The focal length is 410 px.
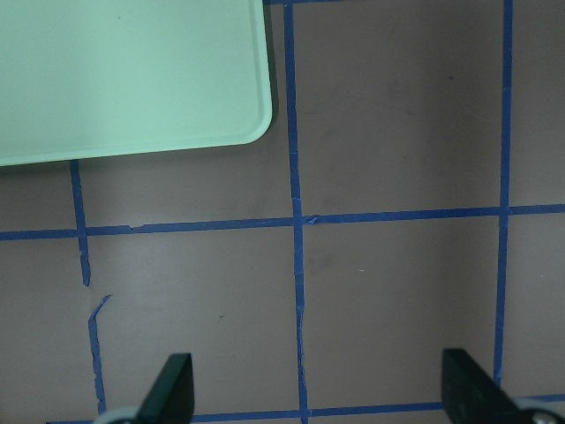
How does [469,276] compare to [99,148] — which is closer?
[99,148]

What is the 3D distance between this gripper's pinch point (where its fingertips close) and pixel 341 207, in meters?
0.312

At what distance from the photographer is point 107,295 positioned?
47.2cm

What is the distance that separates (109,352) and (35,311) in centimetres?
9.6

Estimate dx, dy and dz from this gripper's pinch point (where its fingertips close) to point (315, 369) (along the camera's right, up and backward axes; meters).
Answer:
(0.026, -0.131, -0.334)

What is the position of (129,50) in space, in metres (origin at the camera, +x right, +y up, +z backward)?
(-0.160, 0.169, -0.425)

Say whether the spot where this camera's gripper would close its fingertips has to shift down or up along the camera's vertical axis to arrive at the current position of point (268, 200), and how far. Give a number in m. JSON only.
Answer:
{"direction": "up", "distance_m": 0.073}

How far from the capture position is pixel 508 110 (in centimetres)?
44.7

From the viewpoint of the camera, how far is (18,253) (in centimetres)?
46.0

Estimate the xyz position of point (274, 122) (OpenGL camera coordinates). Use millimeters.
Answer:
(-9, 99, -444)

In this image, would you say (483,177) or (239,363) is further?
(239,363)

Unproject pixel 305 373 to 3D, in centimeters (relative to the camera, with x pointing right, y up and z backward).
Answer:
(2.7, -19.3, -49.5)

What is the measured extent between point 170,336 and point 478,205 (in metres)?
0.386

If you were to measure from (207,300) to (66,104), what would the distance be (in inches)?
10.31

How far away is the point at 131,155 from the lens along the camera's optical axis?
0.446m

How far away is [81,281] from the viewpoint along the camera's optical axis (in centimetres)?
46.8

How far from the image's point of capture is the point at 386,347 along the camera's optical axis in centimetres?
49.1

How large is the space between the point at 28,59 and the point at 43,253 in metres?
0.208

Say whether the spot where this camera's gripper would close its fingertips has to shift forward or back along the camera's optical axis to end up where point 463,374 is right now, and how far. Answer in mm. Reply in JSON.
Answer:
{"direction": "back", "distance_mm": 32}

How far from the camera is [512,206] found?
0.465 metres

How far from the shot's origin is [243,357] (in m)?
0.489

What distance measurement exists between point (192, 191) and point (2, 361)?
12.14 inches

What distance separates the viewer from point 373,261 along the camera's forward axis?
47.3 cm

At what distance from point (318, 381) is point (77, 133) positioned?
395mm

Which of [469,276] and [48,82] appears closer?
[48,82]
